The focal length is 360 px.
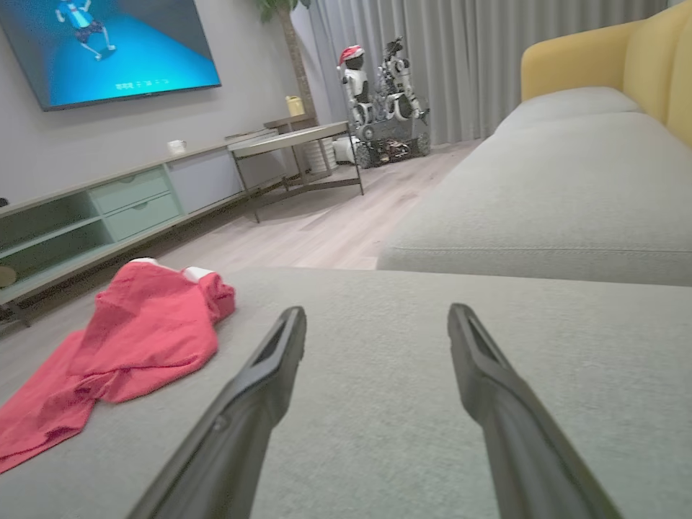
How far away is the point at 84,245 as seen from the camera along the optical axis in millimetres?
2049

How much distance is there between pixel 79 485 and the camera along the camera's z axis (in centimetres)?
24.2

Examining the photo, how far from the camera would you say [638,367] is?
0.199m

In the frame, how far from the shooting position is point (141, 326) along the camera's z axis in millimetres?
361

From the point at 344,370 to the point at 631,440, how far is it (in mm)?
181

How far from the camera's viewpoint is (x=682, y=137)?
883mm

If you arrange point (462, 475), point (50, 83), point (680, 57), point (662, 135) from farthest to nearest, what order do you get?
point (50, 83), point (680, 57), point (662, 135), point (462, 475)

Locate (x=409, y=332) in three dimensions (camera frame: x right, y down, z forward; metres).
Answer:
(0.054, 0.062, 0.293)

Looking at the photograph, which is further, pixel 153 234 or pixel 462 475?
pixel 153 234

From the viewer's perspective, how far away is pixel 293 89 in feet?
11.598

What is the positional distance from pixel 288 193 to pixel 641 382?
2.821 metres

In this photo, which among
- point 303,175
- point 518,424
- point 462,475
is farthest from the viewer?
point 303,175

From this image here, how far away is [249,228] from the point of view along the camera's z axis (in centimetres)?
231.0

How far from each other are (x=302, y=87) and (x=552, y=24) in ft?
7.102

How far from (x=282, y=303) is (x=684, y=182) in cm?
62.4

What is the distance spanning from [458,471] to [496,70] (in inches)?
146.07

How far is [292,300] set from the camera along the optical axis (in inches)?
16.43

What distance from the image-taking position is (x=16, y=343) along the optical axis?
1.502 m

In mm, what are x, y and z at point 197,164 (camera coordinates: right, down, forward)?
(-947, -601, 2396)

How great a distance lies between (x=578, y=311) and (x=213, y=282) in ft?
1.172

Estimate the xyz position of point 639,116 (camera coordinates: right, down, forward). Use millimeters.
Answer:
(908, -448, 1054)

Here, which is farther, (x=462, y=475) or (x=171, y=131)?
(x=171, y=131)
